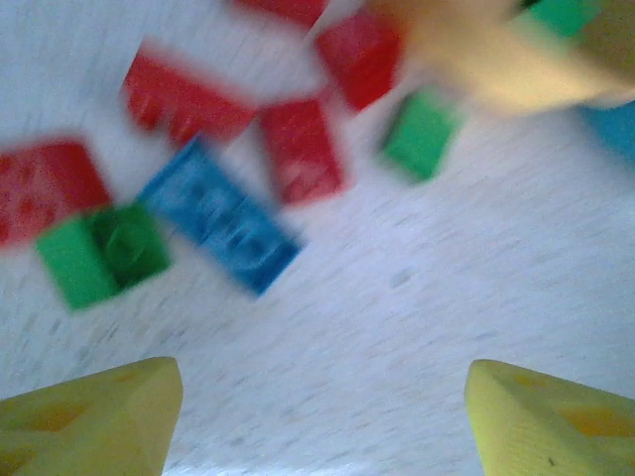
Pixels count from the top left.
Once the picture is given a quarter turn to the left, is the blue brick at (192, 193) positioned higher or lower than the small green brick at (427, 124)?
lower
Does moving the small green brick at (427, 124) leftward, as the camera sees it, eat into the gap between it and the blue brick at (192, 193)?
yes
